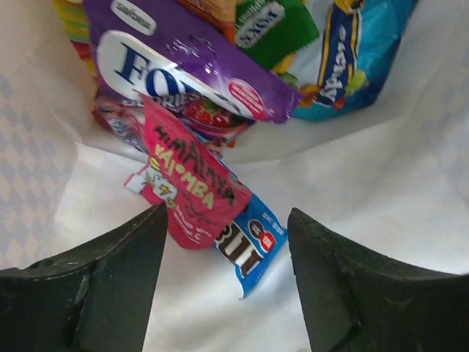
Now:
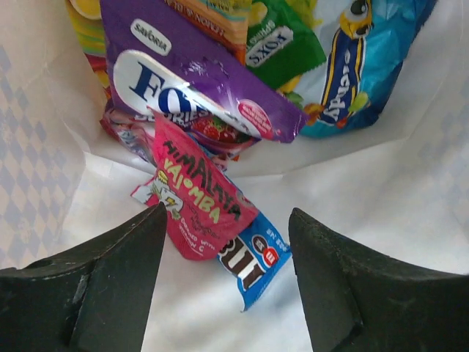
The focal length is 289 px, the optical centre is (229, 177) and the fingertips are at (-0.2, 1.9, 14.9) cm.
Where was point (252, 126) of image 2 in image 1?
[244, 107]
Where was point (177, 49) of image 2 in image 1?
[162, 28]
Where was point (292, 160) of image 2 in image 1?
[288, 144]
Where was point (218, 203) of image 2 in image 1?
[212, 188]
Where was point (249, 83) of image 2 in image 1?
[238, 61]
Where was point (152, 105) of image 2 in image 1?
[139, 88]
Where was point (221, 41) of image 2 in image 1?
[208, 19]
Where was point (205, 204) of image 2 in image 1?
[198, 190]
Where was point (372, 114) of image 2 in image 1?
[371, 94]
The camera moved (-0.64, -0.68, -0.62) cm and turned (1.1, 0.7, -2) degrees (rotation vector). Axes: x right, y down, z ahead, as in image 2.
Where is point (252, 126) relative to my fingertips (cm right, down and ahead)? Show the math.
Same point in image 1: (244, 107)
Lens distortion: small
Corrected for the turn = (244, 107) rotated by (-1.1, -0.7, 2) degrees = (243, 113)
Disparity in y = 113 - 126 = -13 px
Pixels from centre = 113 - 177 = -64 px
Depth = (focal length × move down - pixels from centre × move ahead) / disparity = (289 × (-0.68) - (-64) × (-0.62)) / (-13) = (-196.52 - 39.68) / (-13) = -236.2 / (-13) = 18.2 cm
Right of the camera = (x - centre x) × depth / focal length = (252 - 229) × 18.2 / 289 = 1.4 cm
Down from the camera = (y - centre y) × depth / focal length = (126 - 177) × 18.2 / 289 = -3.2 cm
From the fingertips = (right, down, depth) - fingertips = (1.4, -3.2, 18.2) - (-0.2, 1.9, 14.9) = (1.6, -5.1, 3.3) cm
Would the fingertips close on that exact spot? no
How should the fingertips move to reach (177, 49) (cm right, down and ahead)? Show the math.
Same point in image 1: (162, 28)
Lens distortion: small
Corrected for the turn = (162, 28) rotated by (-1.1, -0.7, 2) degrees = (164, 32)
Disparity in y = 32 - 49 = -17 px
Pixels from centre = 32 - 177 = -145 px
Depth = (focal length × move down - pixels from centre × move ahead) / disparity = (289 × (-0.68) - (-145) × (-0.62)) / (-17) = (-196.52 - 89.9) / (-17) = -286.42 / (-17) = 16.8 cm
Right of the camera = (x - centre x) × depth / focal length = (177 - 229) × 16.8 / 289 = -3.0 cm
Down from the camera = (y - centre y) × depth / focal length = (49 - 177) × 16.8 / 289 = -7.4 cm
From the fingertips = (right, down, depth) - fingertips = (-3.0, -7.4, 16.8) - (-0.2, 1.9, 14.9) = (-2.8, -9.3, 1.9) cm
Would the fingertips close on that exact spot? no
